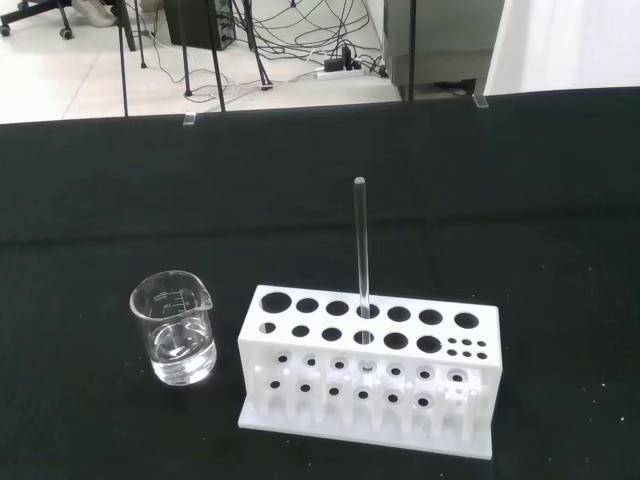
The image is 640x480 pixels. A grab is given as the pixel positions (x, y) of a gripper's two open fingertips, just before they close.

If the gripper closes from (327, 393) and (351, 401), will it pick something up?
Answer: No

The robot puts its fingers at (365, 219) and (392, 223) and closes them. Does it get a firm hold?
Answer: No

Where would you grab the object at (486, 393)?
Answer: [[329, 208], [392, 210]]

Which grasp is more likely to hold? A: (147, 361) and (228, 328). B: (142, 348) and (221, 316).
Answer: B

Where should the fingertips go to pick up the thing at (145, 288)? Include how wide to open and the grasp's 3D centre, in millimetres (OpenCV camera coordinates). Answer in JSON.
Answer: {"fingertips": [[126, 329], [219, 301]], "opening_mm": 90, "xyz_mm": [-144, 72, 591]}

